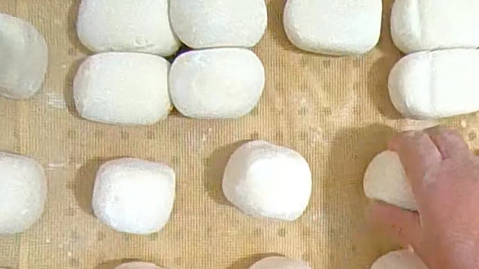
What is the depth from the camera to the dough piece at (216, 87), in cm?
35.2
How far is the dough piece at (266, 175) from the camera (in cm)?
35.2
